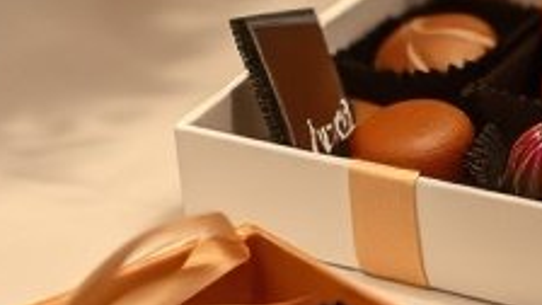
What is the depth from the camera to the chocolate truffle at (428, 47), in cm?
108.7
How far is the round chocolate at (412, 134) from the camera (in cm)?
101.7
